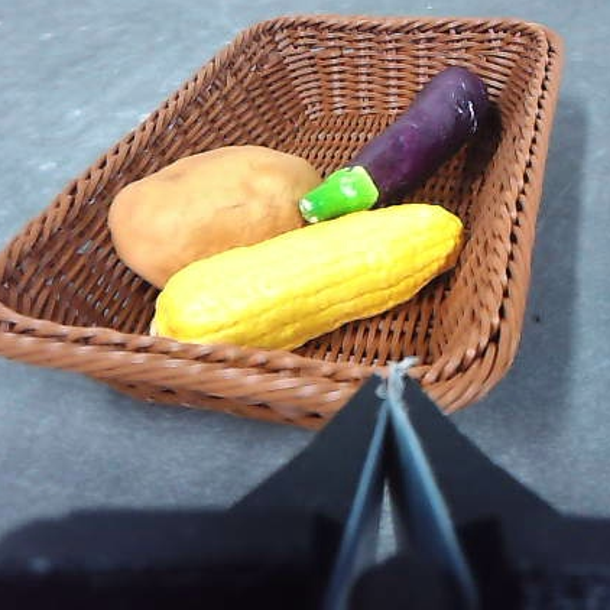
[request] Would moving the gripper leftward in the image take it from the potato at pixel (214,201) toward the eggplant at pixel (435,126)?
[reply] no
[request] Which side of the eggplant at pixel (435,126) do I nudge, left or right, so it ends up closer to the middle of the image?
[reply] right
